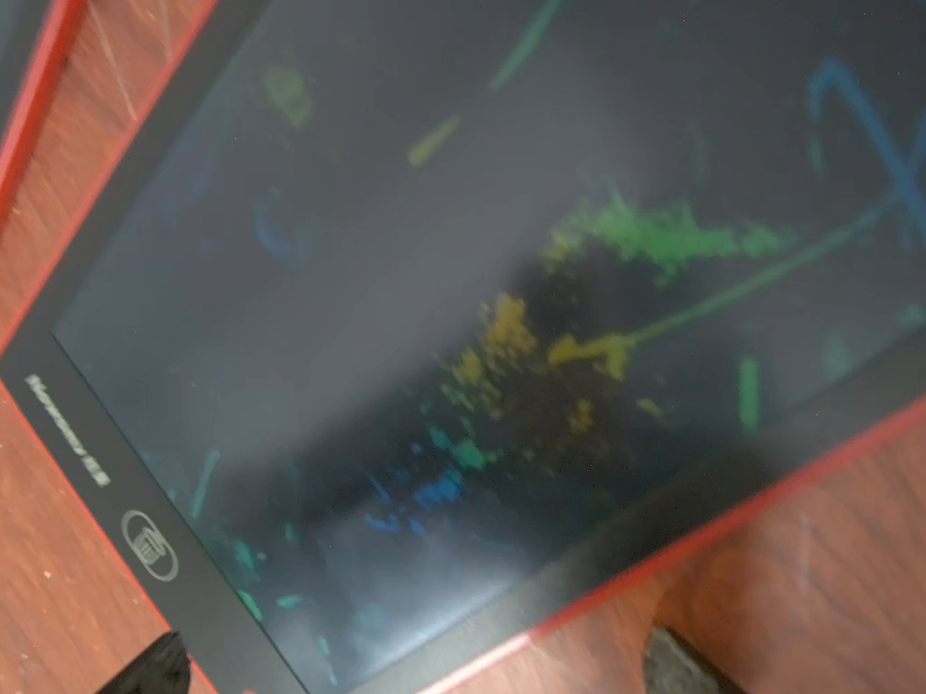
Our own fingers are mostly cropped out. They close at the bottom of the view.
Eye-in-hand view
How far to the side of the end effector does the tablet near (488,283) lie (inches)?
Right by 0.5 in
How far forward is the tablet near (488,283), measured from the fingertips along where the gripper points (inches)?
1.1 in
